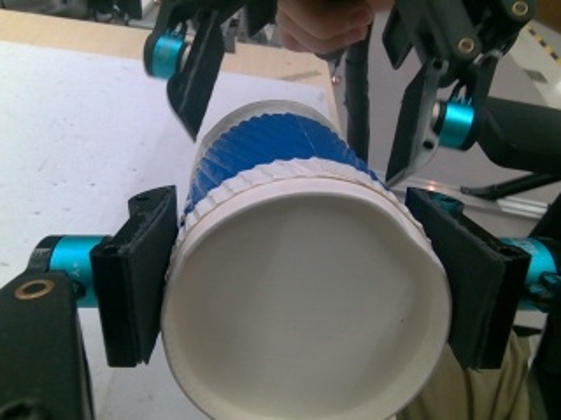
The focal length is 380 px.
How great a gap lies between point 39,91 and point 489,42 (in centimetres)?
36.5

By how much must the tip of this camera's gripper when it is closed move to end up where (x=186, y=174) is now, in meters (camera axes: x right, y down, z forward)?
(-0.077, -0.036, 0.185)

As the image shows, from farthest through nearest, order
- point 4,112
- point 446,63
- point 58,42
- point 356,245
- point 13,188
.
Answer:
1. point 58,42
2. point 4,112
3. point 13,188
4. point 446,63
5. point 356,245

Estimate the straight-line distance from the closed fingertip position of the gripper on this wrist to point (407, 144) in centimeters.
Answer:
6.0

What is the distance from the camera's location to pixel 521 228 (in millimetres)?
1339

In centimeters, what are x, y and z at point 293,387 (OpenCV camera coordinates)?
(0.3, 3.9, 8.4)

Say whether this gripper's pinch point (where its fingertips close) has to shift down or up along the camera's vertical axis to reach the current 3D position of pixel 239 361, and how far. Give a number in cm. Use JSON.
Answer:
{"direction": "down", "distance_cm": 2.5}

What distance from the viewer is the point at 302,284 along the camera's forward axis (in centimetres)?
7.7

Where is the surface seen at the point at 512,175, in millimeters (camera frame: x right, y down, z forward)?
(872, -129, 1485)

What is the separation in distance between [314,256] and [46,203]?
249 mm

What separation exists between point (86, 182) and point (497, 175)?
1.551 m

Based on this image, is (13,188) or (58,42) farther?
(58,42)

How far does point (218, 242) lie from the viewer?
0.075m

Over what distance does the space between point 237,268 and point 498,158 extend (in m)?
0.314

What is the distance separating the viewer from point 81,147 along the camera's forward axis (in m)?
0.299

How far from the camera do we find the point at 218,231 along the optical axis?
7.5 centimetres

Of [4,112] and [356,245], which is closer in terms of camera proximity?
[356,245]

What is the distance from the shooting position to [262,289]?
0.253 ft

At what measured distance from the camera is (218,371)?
0.082m

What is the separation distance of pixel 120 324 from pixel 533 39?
323.6 centimetres

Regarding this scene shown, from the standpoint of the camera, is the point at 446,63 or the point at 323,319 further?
the point at 446,63

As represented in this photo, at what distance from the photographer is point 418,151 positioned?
0.447ft

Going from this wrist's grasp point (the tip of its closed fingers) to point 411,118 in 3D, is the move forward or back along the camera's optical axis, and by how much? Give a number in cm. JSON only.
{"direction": "forward", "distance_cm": 2.7}

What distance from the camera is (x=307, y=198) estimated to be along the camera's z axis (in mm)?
73

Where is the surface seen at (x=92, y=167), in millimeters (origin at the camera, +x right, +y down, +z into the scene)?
(-147, -34, 287)

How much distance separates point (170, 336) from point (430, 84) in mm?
116

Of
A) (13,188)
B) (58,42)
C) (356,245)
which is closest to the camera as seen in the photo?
(356,245)
